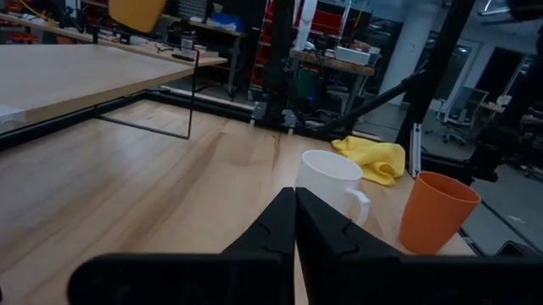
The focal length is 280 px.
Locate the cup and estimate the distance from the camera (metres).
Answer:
[433, 213], 0.361 metres

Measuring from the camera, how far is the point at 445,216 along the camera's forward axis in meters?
0.355

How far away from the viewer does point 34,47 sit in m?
0.396

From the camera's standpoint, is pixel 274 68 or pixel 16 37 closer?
pixel 274 68

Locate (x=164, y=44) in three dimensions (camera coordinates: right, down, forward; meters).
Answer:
(-0.968, -0.985, 2.420)

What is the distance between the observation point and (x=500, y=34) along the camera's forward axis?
14.756ft

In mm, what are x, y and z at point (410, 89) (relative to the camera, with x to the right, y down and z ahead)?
(359, -173, 715)

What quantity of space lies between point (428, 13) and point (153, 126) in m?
5.269

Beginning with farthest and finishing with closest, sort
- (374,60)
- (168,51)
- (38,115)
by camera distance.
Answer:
(374,60) > (168,51) > (38,115)

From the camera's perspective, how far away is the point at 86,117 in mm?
567

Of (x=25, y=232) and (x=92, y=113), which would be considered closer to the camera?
(x=25, y=232)

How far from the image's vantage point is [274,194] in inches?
18.07

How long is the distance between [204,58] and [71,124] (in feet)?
6.636

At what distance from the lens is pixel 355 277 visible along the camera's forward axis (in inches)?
1.96

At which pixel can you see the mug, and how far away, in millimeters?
(333, 181), 351 millimeters

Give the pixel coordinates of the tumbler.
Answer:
[137,11]

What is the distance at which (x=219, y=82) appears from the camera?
390.9 cm

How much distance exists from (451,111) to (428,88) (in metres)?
4.952

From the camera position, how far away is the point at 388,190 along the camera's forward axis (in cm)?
57.1

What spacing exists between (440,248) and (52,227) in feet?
1.621
